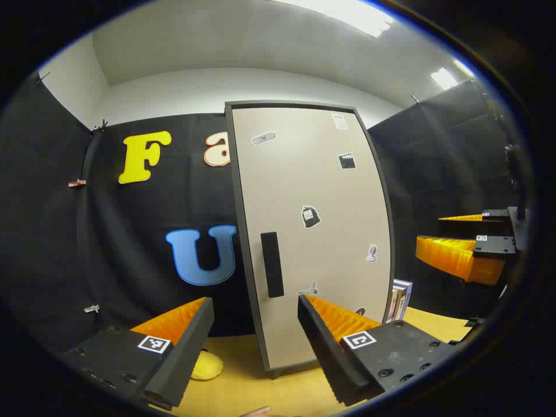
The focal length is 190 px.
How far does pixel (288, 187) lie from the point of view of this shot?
roughly 38.1 cm
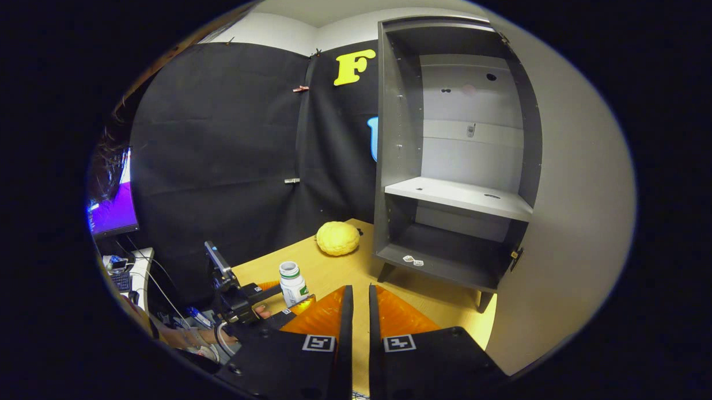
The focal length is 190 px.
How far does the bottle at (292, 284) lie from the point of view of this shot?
roughly 29.4 cm
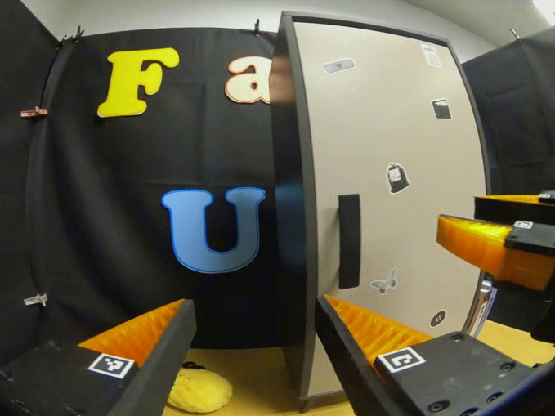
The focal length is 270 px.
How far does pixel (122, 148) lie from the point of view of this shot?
roughly 71.1 cm
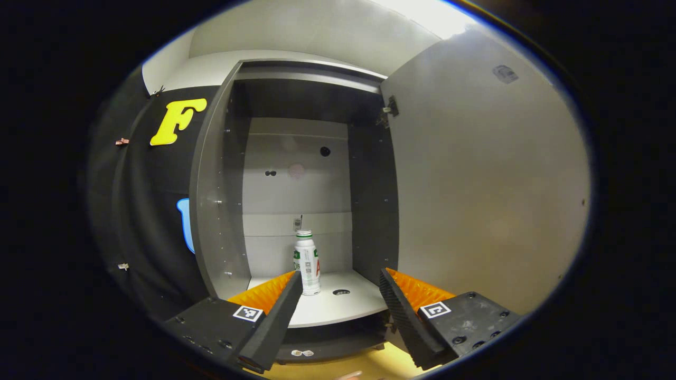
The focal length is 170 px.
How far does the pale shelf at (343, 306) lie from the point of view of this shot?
roughly 31.0 cm
